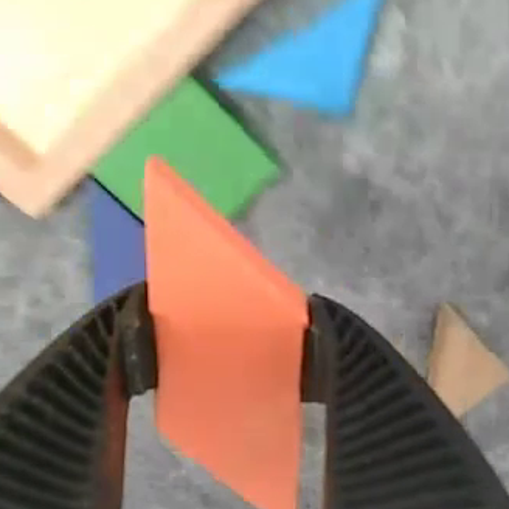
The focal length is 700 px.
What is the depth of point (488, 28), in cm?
19.0
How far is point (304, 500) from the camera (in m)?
0.24
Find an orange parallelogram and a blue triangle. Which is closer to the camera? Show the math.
Orange parallelogram: at (221, 360), depth ≈ 12.6 cm
Blue triangle: at (322, 62), depth ≈ 18.1 cm
Comparison: 12.6 < 18.1
Closer to the camera: orange parallelogram
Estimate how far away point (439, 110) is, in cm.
19.6
